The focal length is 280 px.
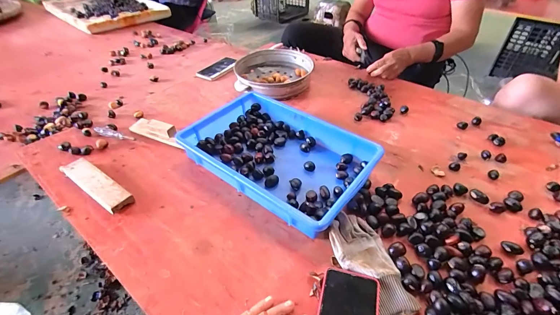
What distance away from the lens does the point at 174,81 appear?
1035 millimetres

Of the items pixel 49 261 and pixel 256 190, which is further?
pixel 49 261

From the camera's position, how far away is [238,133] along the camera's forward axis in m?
0.675

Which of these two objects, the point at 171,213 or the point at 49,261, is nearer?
the point at 171,213

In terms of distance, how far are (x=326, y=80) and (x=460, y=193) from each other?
547 mm

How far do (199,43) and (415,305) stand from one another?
1372mm

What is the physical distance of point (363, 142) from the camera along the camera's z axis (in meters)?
0.598

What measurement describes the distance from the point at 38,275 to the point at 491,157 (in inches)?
50.25

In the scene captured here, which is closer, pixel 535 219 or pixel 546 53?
pixel 535 219

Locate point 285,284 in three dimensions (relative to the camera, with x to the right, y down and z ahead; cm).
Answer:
(0.8, 18.9, 42.1)

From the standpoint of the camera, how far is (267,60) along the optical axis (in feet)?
3.246

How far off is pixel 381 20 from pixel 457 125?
59.9cm

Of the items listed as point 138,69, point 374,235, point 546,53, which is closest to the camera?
point 374,235

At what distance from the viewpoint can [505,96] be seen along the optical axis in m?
0.863

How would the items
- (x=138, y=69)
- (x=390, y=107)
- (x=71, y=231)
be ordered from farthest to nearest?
(x=138, y=69) → (x=71, y=231) → (x=390, y=107)

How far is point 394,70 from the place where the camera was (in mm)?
904

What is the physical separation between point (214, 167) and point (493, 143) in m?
0.641

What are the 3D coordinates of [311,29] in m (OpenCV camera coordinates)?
(0.143, -0.572, 1.268)

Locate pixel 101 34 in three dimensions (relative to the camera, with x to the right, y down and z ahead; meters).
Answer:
(-0.947, -0.651, 1.501)

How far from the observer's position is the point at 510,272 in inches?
16.64

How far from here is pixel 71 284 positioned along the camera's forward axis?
0.836m

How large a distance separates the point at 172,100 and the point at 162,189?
391 mm

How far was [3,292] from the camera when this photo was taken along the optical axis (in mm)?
815
